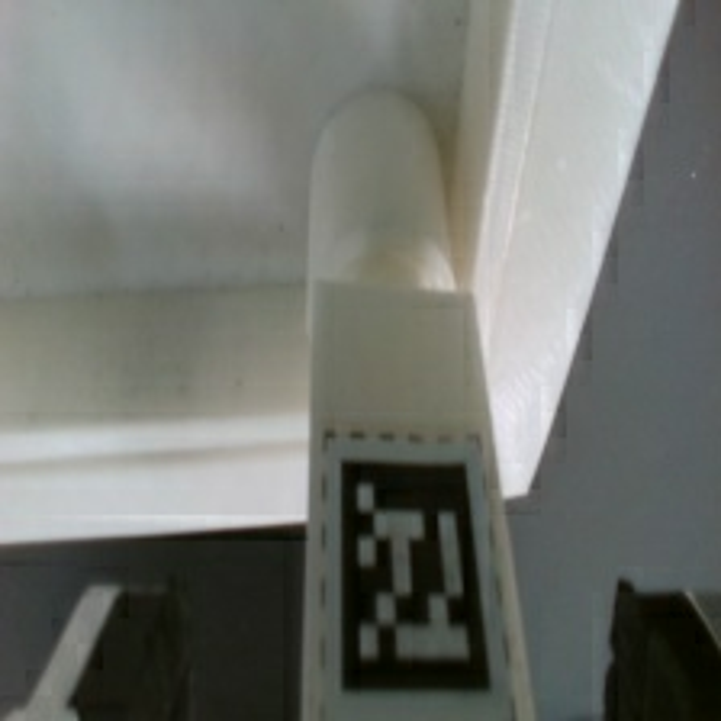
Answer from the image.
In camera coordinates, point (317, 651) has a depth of 2.8 inches.
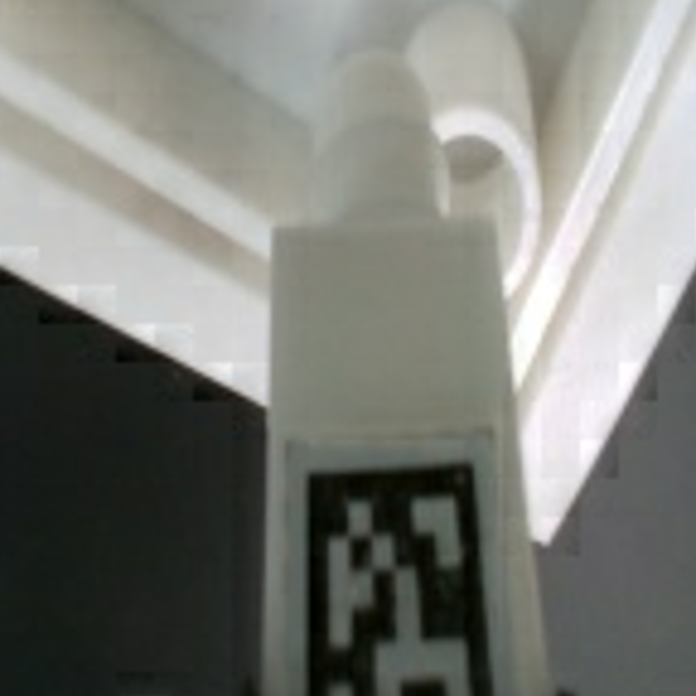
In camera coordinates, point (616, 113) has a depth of 6.2 inches.
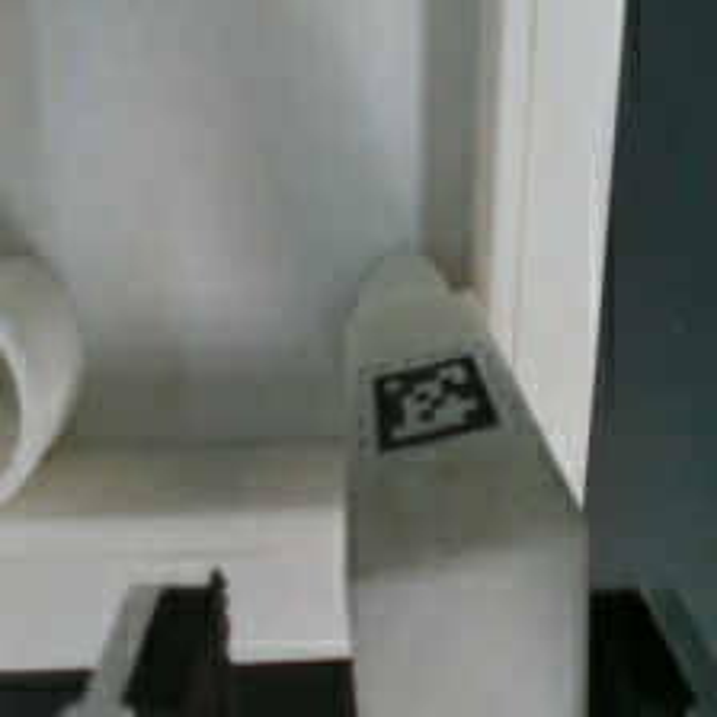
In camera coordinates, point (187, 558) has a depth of 5.5 inches.
